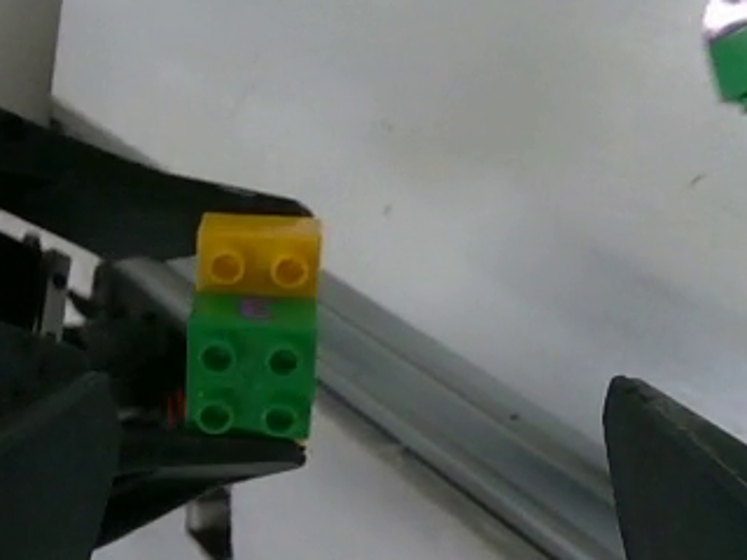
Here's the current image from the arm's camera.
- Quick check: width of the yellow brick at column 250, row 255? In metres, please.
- 0.021 metres, roughly.
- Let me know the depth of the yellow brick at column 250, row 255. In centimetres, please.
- About 23.2 centimetres from the camera.
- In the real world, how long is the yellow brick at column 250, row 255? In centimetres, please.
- Looks like 3.0 centimetres.
